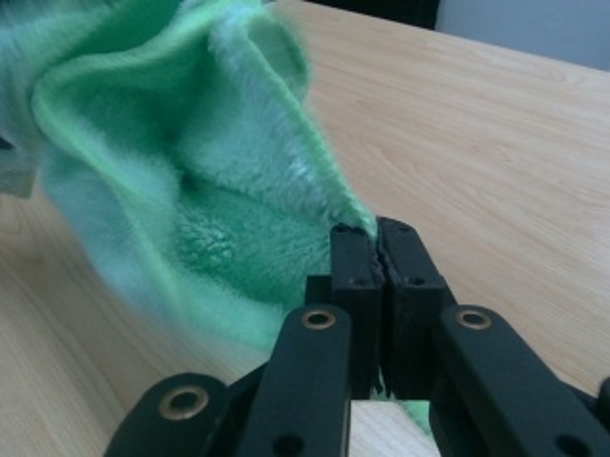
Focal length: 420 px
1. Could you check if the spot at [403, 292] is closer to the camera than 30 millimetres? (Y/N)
N
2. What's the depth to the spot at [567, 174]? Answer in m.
approximately 0.293 metres
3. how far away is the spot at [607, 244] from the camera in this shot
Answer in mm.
approximately 241 millimetres
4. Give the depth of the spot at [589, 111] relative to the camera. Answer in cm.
approximately 35.5 centimetres
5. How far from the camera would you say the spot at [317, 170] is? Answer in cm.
approximately 11.4 centimetres
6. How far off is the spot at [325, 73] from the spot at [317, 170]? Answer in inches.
approximately 14.5 inches
